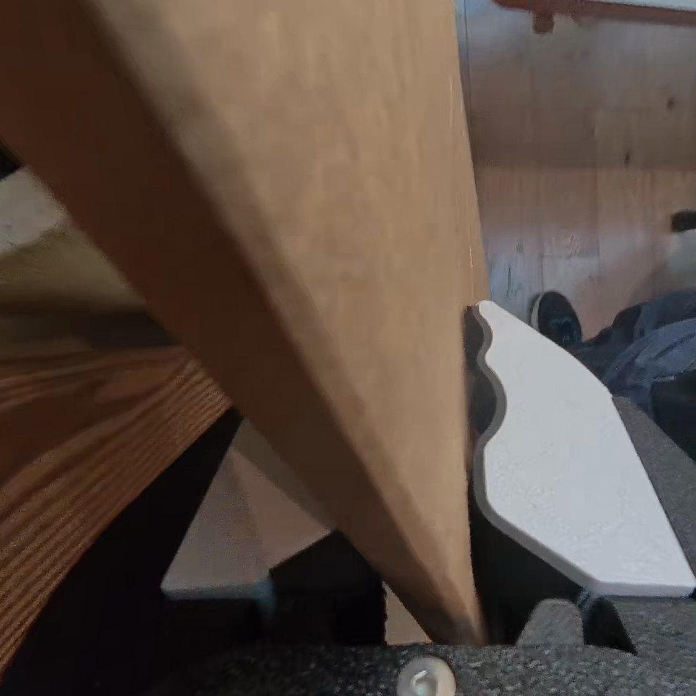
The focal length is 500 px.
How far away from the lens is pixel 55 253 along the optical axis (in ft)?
1.304

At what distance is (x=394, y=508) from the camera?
0.062 m

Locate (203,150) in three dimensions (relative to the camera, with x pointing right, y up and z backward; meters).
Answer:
(-0.010, 0.015, -0.041)

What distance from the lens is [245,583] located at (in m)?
0.066

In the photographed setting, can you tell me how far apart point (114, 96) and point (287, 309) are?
0.065ft

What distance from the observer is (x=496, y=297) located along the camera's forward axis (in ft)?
3.985

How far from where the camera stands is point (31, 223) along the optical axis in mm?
364

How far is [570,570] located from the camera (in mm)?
60

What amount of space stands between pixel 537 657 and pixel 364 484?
26mm

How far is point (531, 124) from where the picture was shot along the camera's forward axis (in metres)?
1.206

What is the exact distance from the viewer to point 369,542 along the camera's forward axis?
68mm

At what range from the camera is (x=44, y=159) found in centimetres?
4.2

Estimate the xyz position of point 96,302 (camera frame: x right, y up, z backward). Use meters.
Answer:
(-0.249, 0.046, -0.568)

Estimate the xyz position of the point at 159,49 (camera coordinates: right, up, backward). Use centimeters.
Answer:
(-1.3, 2.1, -3.9)
